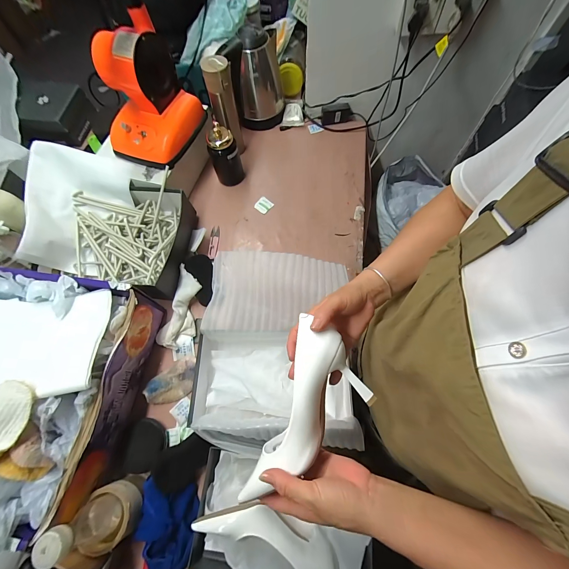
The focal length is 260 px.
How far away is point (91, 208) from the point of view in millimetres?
676

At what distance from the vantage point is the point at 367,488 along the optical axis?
28.3 centimetres

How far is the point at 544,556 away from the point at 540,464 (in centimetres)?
14.6

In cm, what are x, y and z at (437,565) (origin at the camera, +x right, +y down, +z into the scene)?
(14.0, 25.8, 24.2)

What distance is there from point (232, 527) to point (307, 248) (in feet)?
1.875

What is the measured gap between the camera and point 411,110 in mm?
742

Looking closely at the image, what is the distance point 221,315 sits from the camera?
54.3cm

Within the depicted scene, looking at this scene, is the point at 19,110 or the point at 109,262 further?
the point at 19,110

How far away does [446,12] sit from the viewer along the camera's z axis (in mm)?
592

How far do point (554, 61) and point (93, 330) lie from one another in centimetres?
117.7

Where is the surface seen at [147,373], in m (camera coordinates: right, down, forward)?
(-0.301, 0.195, 0.582)

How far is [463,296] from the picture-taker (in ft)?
0.760

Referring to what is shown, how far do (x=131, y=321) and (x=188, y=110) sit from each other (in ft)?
1.745

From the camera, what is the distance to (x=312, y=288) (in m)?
0.525

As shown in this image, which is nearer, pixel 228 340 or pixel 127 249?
pixel 228 340

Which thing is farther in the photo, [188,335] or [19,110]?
[19,110]

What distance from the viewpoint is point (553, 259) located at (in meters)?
0.178

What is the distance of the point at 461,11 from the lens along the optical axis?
1.848ft

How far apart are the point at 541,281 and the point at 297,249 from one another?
1.773 feet

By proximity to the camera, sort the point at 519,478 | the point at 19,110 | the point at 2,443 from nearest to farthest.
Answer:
the point at 519,478, the point at 2,443, the point at 19,110

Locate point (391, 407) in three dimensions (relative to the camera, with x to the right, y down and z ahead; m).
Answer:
(0.148, 0.169, 0.365)

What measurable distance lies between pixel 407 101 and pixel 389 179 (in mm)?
246

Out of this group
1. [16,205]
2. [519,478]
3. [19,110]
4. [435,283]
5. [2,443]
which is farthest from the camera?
[19,110]
